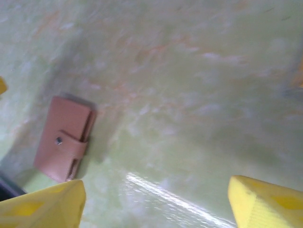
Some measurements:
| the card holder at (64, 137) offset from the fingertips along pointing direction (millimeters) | 135 |
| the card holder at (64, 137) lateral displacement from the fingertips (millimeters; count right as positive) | -118 |
